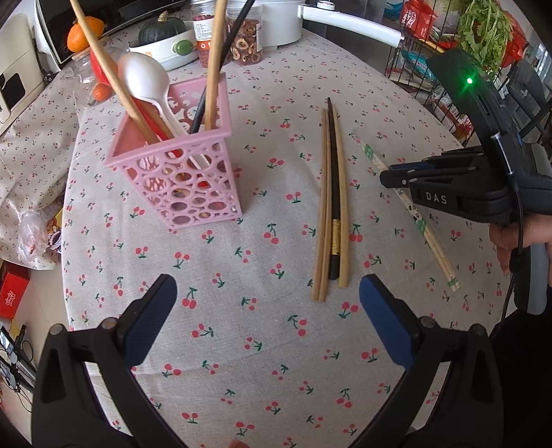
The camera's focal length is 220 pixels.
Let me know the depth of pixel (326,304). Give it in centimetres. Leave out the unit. 15.9
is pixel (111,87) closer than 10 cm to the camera no
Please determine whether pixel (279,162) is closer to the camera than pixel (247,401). no
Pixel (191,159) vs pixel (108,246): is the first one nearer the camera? yes
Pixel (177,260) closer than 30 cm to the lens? yes
